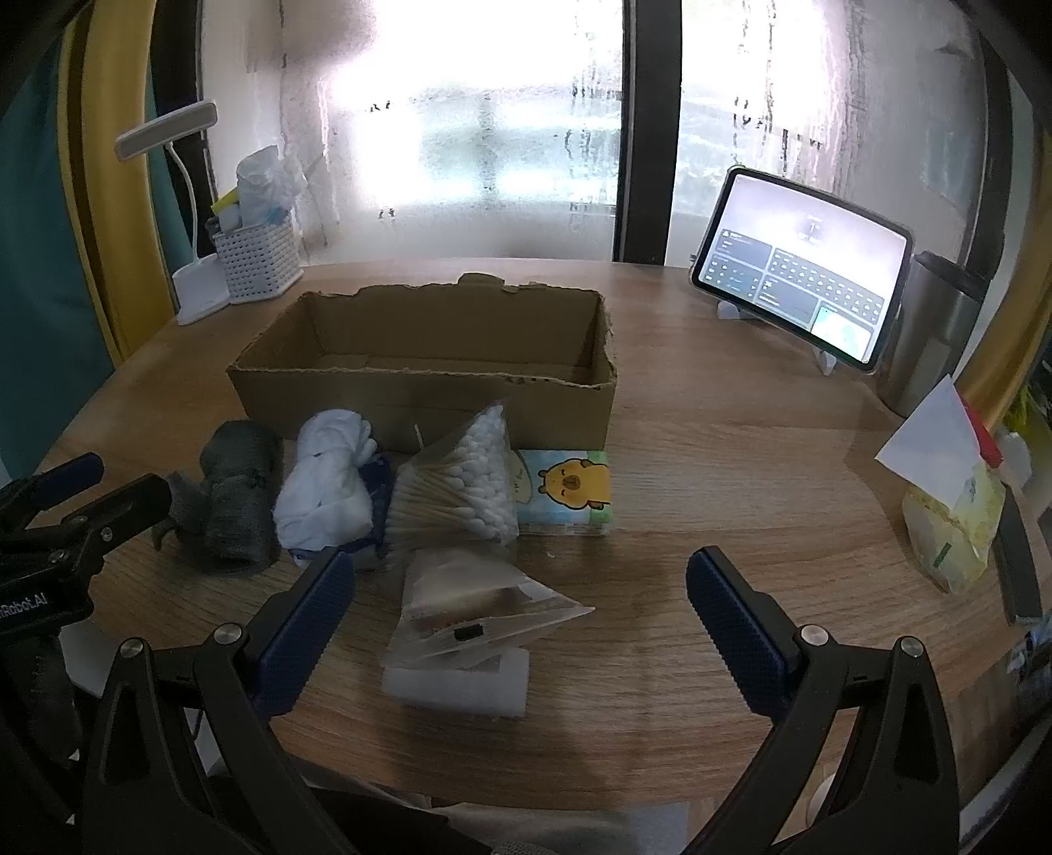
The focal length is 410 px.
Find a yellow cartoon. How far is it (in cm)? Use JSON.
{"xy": [578, 485], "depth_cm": 21.2}
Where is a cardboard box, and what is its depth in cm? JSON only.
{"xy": [403, 357], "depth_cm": 34.1}
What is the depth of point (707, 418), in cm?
28.6
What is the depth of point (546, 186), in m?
0.54
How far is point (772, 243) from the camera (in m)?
0.36
